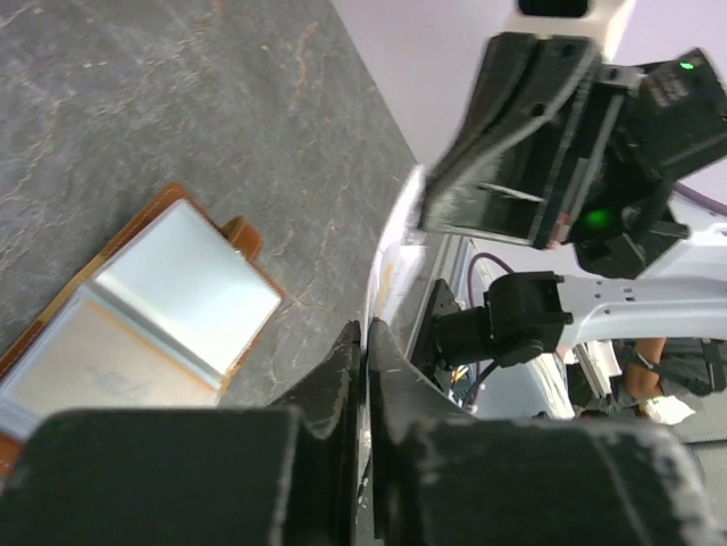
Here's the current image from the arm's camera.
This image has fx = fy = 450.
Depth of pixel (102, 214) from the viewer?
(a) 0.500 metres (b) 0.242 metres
(b)
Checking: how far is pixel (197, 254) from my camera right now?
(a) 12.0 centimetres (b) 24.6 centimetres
(b)
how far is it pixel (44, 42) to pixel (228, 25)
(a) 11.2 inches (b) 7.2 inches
(b)
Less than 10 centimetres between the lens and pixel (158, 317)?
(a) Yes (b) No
(b)
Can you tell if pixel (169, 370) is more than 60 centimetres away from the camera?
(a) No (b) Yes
(a)
